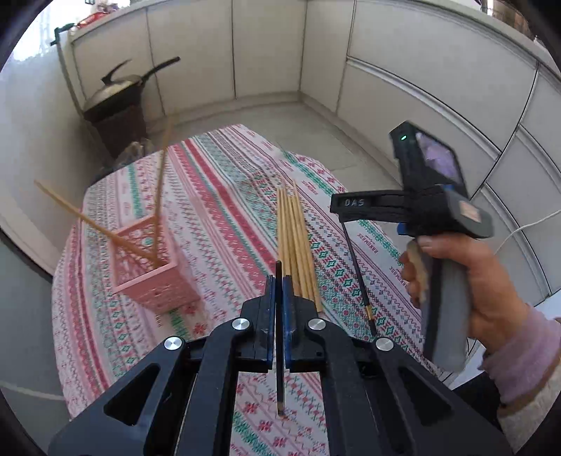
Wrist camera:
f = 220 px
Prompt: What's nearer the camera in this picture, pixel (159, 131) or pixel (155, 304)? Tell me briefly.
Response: Going with pixel (155, 304).

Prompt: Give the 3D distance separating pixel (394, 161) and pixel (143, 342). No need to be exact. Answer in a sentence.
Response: I'd say 94 cm.

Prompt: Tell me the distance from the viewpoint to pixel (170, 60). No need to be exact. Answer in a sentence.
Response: I'd estimate 51 cm.

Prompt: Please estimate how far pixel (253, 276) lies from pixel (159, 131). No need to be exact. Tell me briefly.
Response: Somewhere around 114 cm.

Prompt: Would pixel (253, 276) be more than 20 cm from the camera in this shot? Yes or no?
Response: yes

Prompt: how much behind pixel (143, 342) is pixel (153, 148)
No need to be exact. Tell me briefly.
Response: Something like 59 cm.

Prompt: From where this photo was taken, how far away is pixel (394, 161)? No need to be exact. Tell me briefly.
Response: Somewhere near 76 cm.

